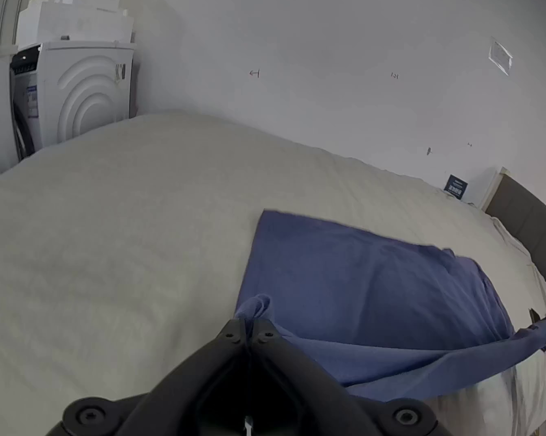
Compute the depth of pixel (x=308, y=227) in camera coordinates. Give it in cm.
It's about 41.9 cm away.
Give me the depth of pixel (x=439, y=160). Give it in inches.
About 42.5 in.
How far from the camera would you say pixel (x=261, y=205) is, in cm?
Maybe 44.4 cm.
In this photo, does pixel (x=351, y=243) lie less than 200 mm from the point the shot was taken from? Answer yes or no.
no
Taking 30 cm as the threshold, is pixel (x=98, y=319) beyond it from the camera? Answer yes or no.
no
